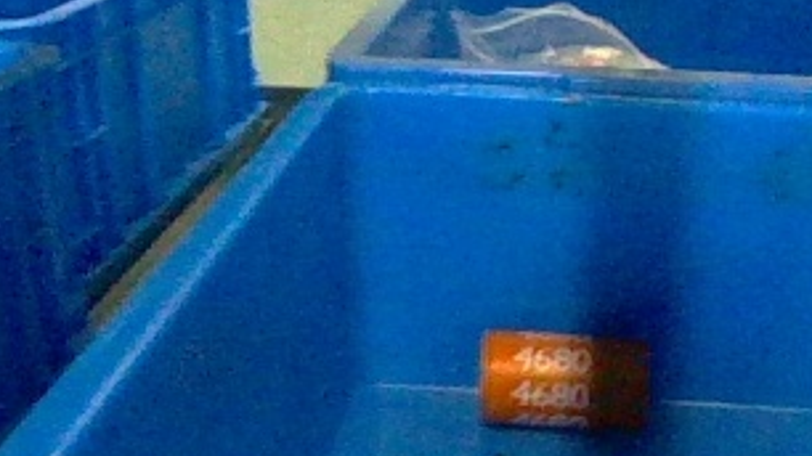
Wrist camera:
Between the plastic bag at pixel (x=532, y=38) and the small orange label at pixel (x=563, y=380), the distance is 0.323 m.
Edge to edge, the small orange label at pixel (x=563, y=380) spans 0.044 m.
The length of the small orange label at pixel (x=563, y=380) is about 0.078 m.
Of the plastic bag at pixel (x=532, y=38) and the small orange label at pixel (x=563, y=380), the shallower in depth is the small orange label.
